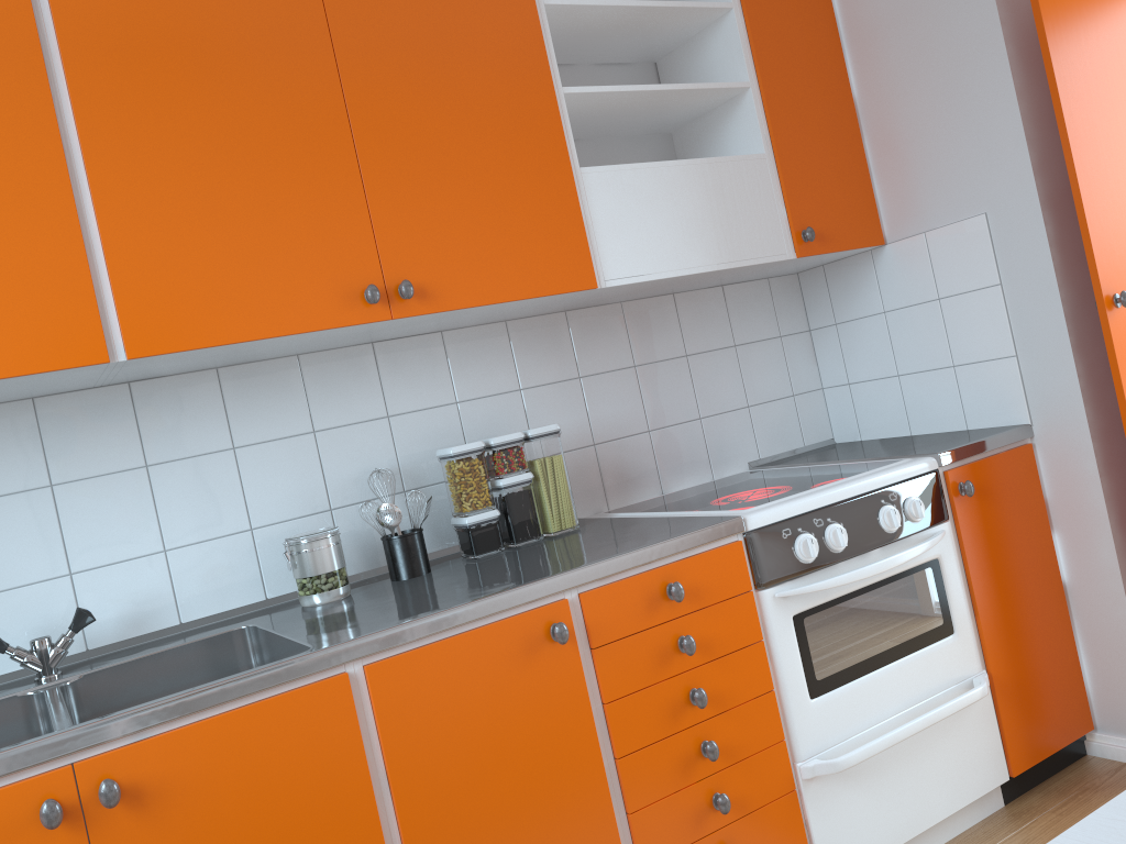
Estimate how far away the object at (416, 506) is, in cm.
214.6
